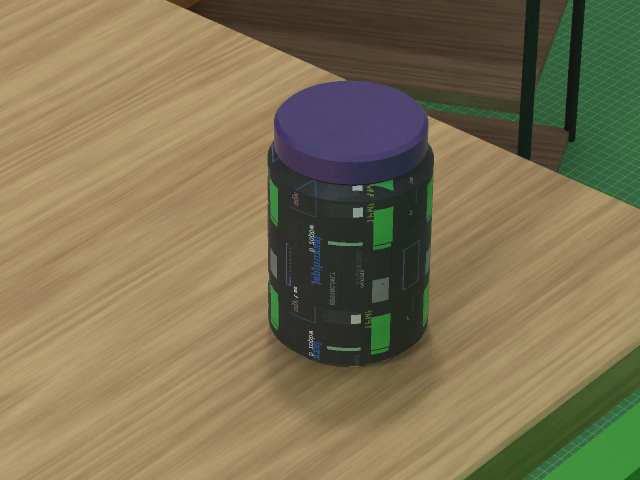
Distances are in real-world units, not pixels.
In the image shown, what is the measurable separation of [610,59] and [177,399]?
1603 mm

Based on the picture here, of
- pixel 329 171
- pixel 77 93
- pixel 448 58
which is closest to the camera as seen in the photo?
pixel 329 171

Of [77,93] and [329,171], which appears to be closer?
[329,171]

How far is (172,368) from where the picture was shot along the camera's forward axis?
3.658 feet

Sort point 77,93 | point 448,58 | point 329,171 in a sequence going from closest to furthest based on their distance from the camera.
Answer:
point 329,171 < point 77,93 < point 448,58

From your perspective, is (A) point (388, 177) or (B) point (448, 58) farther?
(B) point (448, 58)

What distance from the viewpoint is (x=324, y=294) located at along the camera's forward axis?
1.089 m

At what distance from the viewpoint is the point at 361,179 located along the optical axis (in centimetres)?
105.8

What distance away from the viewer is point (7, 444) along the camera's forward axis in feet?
3.508

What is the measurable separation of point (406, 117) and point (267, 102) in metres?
0.238

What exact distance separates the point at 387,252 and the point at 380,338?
0.045 m

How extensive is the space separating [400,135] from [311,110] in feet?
0.141

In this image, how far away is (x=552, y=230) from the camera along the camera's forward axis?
1.209m

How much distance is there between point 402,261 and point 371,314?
2.8 centimetres

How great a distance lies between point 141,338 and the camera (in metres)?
1.134

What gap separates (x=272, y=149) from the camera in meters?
1.092

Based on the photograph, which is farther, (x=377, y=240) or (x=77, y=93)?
(x=77, y=93)

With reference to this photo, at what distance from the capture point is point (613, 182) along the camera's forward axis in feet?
7.990

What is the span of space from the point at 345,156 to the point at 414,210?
0.045 m

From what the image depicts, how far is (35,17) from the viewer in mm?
1382

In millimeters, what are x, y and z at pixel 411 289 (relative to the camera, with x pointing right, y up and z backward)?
(40, -22, -1101)

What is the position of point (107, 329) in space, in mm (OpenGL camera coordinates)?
(-96, -41, -1139)

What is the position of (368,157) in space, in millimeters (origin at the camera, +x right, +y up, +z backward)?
(20, 35, -1054)
